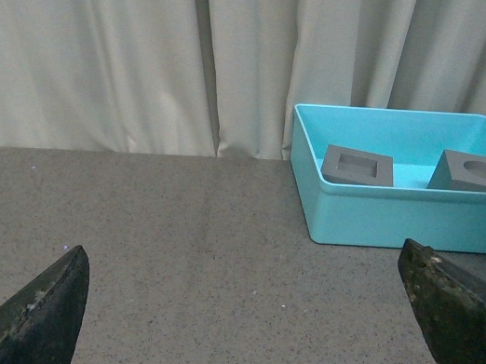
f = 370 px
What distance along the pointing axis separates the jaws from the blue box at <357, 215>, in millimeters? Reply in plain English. 295 mm.
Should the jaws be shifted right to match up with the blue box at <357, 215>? Yep
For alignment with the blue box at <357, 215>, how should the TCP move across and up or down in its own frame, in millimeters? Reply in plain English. Shift 177 mm to the right and 191 mm down.
